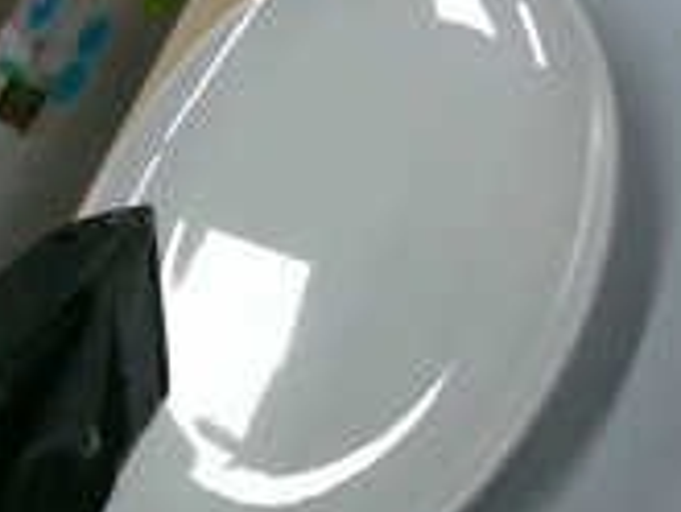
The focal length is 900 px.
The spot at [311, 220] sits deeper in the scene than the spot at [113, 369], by nineteen centimetres.
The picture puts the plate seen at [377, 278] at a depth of twenty-five centimetres.
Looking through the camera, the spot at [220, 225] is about thirty centimetres away.
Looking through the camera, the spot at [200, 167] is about thirty-one centimetres away.
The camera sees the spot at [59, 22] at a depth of two hundred four centimetres.
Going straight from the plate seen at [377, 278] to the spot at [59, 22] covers one hundred ninety-eight centimetres.
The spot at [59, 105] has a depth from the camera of one hundred eighty-eight centimetres.
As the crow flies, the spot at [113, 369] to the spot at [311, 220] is nineteen centimetres.
